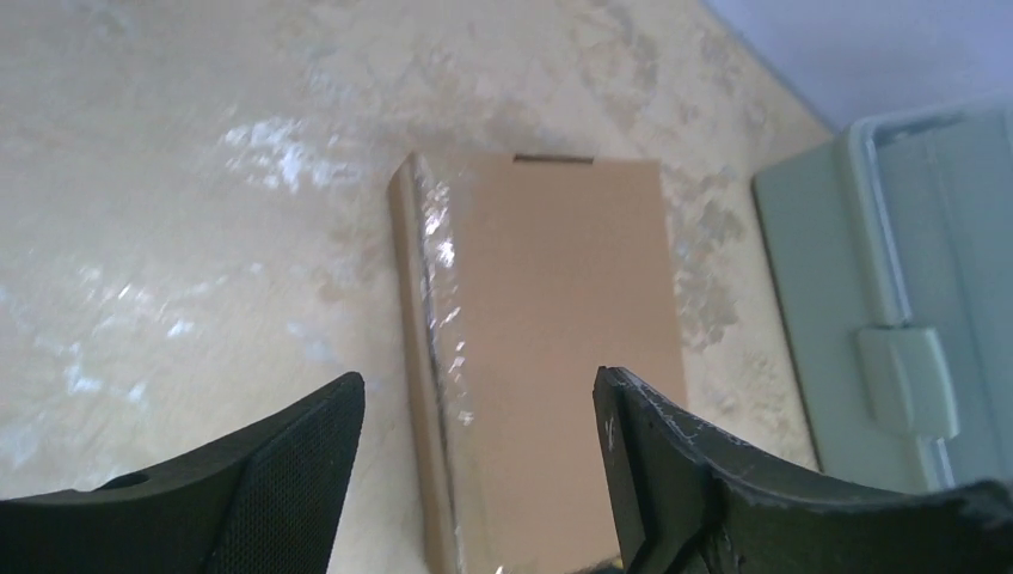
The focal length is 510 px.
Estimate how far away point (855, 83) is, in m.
0.546
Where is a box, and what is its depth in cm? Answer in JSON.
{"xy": [533, 238], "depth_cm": 31.2}
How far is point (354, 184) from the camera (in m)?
0.328
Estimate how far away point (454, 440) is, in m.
0.279
